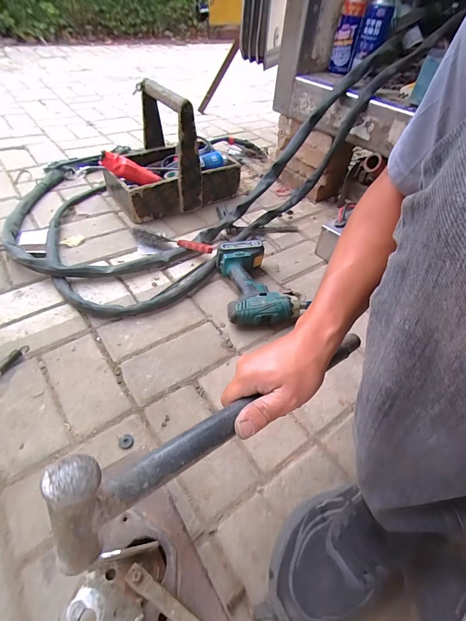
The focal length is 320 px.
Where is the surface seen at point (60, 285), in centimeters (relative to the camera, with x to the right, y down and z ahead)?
(-35.5, -5.1, 66.0)

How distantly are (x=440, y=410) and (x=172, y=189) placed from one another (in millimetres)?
814

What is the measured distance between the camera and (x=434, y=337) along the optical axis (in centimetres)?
16.6

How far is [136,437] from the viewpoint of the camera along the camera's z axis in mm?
476

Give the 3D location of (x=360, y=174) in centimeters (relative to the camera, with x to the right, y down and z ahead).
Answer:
(35.2, -37.6, 88.1)

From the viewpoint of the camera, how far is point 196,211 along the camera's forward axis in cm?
92.9

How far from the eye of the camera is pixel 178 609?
0.232m

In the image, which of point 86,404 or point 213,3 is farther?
point 213,3

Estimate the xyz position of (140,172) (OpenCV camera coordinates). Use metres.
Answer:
(-0.248, -0.368, 0.854)

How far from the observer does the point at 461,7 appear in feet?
2.764

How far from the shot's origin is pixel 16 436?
46.7cm

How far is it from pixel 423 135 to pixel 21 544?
60.7 centimetres

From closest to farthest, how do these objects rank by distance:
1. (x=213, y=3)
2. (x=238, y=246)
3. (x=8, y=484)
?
(x=8, y=484) → (x=238, y=246) → (x=213, y=3)

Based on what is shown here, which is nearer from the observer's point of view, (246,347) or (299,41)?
(246,347)

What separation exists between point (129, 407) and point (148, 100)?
0.805 metres

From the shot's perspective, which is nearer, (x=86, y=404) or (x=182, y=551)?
(x=182, y=551)

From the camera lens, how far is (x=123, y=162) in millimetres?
818

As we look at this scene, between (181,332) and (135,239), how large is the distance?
1.070 feet

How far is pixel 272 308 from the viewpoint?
0.624 meters

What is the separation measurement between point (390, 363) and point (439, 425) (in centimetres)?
4.9

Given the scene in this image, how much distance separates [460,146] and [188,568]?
331 millimetres

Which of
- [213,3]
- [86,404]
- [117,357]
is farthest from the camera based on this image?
[213,3]

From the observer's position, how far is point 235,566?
0.381 metres
